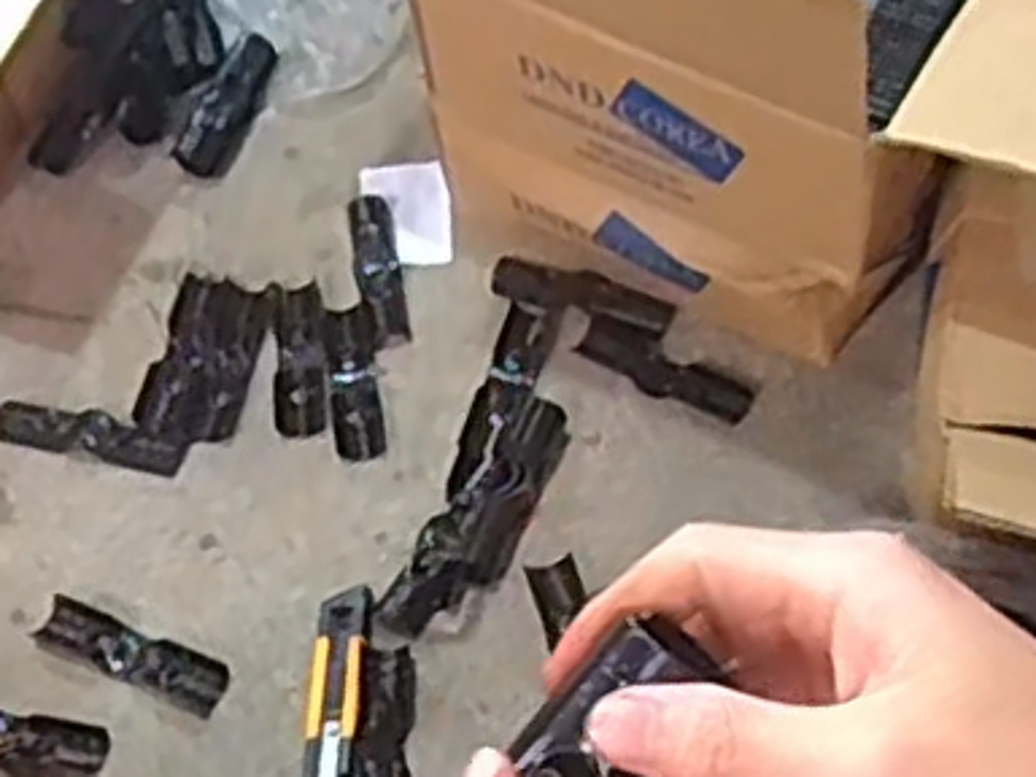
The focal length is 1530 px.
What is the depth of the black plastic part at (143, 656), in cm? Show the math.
Opposite edges: (45, 615), (225, 695)
Real span ≈ 12.3 cm
Apparent span = √((225 − 45)² + (695 − 615)²) = 197 px
Distance from the camera = focal length × real span ÷ apparent span = 1530 × 12.3 ÷ 197 = 95.5 cm
